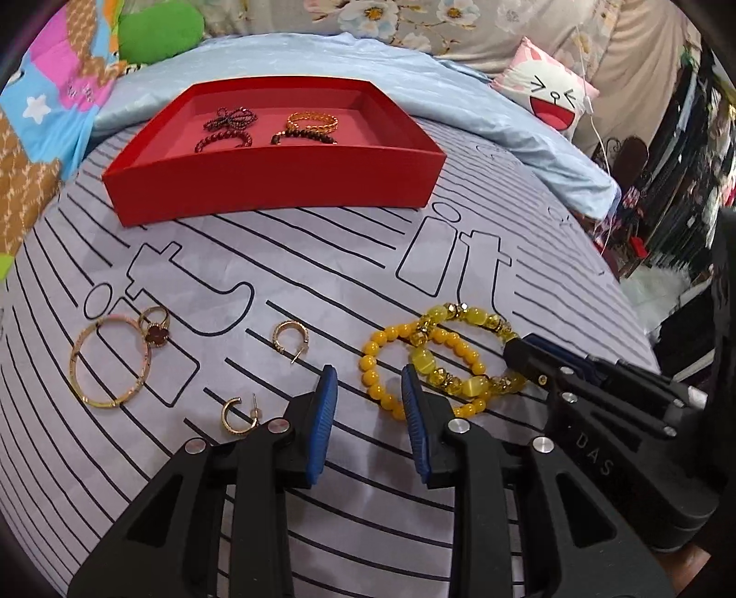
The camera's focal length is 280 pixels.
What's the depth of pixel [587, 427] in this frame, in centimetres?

Approximately 6.4 centimetres

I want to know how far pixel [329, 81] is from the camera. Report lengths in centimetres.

Approximately 28.4 centimetres

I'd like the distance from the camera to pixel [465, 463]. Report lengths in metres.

Approximately 0.062 metres

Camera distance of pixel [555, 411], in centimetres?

Approximately 8.2 centimetres

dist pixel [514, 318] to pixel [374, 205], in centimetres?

Approximately 12.6 centimetres

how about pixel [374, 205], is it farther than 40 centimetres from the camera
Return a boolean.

False

